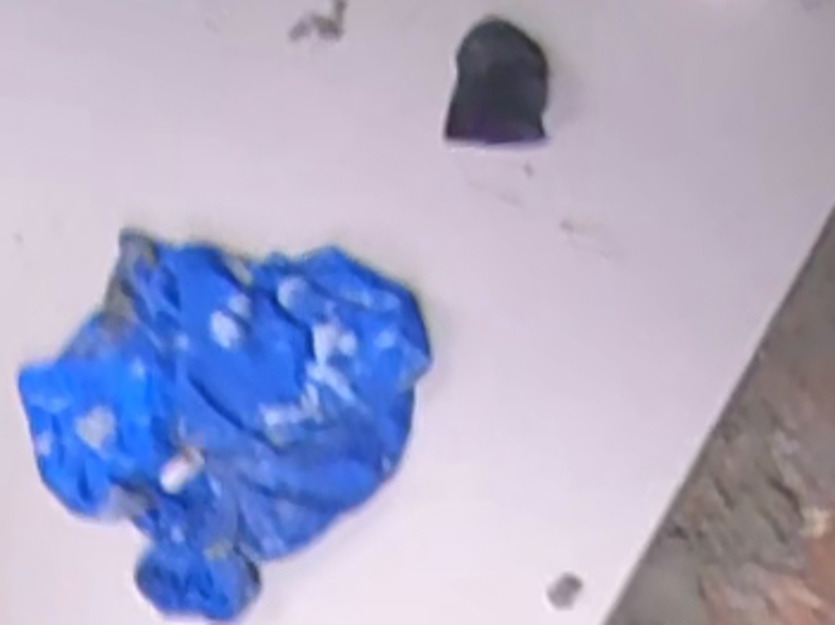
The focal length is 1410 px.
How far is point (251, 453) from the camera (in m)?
1.156
